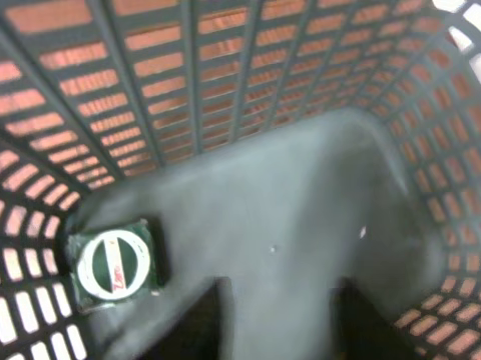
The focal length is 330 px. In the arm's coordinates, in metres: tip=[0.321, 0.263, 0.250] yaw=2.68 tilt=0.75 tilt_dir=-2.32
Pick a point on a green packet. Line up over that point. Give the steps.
Green packet: at (110, 254)
Where the gripper would land: (213, 274)
Offset right in the picture ≈ -0.089 m
Offset up in the picture ≈ 0.016 m
Picture right, in the arm's axes = (cos(yaw), sin(yaw)) = (cos(2.68), sin(2.68)) = (-0.895, 0.445)
Picture up, in the arm's axes = (-sin(yaw), cos(yaw)) = (-0.445, -0.895)
Move = offset right × picture right + offset up × picture up = -0.089 × (-0.895, 0.445) + 0.016 × (-0.445, -0.895) = (0.073, -0.054) m
Target = tip + move = (0.321, 0.263) + (0.073, -0.054) = (0.394, 0.209) m
Length of the move = √(0.073² + (-0.054)²) = 0.091 m
Lined up already (within 0.02 m)? 0.091 ≥ 0.02, so no
